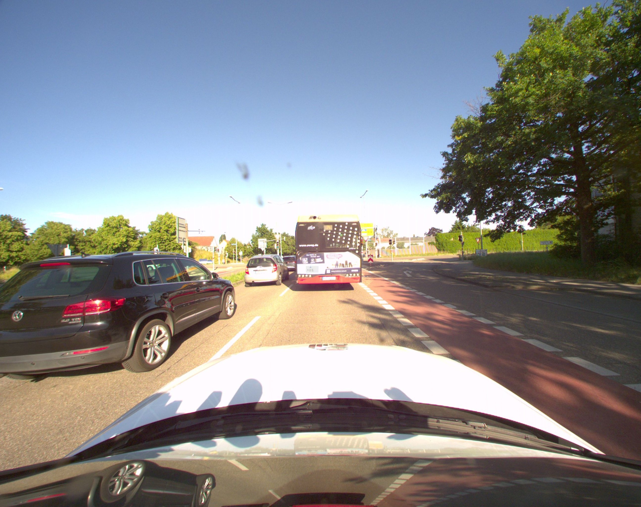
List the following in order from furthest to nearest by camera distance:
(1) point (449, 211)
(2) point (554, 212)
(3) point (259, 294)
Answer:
(2) point (554, 212)
(1) point (449, 211)
(3) point (259, 294)

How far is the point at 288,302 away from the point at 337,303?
1.57m

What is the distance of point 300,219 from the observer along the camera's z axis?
366 inches

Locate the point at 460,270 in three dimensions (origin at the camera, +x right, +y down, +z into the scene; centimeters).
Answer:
(918, 123, 1622)

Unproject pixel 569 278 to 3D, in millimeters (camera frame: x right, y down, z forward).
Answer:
(10373, 1108, 10180)

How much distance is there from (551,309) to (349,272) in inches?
229

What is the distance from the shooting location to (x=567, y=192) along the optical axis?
12690 mm

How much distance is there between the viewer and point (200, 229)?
37646 millimetres

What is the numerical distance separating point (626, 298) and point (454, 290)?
14.2 feet

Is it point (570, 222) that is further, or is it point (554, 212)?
point (554, 212)

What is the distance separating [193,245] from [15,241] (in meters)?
37.4

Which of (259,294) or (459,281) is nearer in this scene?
(259,294)

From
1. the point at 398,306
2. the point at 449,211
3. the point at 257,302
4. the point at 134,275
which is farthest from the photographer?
the point at 449,211

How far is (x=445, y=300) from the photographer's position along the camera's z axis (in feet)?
24.2

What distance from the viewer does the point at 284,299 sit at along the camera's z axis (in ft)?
26.4

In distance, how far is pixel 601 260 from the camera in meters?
11.7

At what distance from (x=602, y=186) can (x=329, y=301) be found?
17.7 metres

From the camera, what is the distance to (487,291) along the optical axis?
30.4 ft

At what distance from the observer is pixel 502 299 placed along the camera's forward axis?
751cm

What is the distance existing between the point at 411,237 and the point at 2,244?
94857 mm

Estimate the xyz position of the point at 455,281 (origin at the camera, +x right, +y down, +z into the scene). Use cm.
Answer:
(662, 146, 1217)

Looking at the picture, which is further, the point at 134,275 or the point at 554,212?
the point at 554,212

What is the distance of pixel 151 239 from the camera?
5448cm
